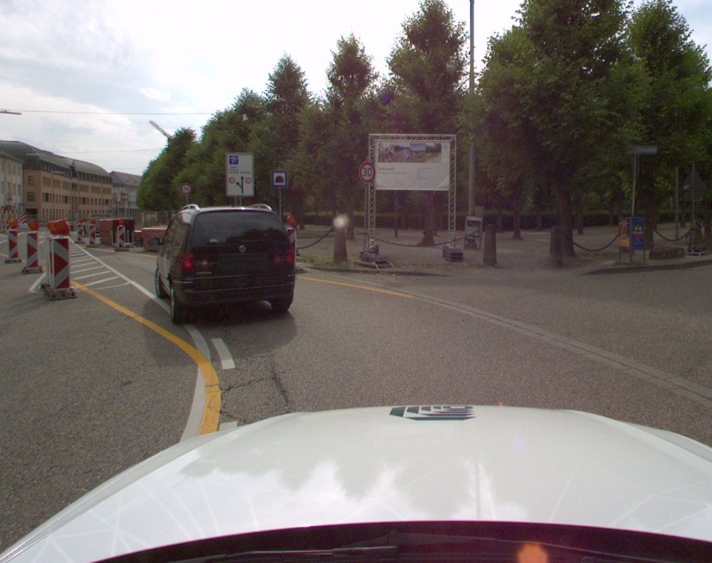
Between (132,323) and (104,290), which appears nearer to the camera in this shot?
(132,323)

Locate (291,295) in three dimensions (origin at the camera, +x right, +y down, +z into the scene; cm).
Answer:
(-87, 17, 762)

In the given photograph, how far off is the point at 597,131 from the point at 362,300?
8.26m

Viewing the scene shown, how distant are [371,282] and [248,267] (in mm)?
4638

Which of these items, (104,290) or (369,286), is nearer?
(369,286)

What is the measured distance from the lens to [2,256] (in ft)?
82.1

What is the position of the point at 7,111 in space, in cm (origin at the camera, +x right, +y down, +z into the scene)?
(-2259, -1123, 3578)

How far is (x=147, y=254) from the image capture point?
23035 millimetres

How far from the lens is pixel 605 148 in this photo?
14324 mm

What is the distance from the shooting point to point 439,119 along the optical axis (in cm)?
2004

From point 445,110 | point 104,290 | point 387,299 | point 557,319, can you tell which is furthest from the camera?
point 445,110

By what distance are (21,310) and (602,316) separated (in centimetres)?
996

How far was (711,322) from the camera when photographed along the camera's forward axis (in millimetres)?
6403

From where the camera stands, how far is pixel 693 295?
8.53 meters

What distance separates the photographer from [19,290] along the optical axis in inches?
504

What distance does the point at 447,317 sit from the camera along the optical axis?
24.5 ft

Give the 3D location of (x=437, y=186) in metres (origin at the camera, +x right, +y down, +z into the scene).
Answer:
(2.63, -2.92, 15.52)

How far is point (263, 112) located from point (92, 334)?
32933mm

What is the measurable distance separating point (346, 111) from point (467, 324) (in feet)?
65.7

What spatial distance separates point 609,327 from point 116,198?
5829cm

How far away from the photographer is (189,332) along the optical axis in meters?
7.44

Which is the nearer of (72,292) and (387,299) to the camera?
(387,299)

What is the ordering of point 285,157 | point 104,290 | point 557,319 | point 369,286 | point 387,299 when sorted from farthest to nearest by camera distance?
point 285,157 > point 104,290 > point 369,286 > point 387,299 > point 557,319
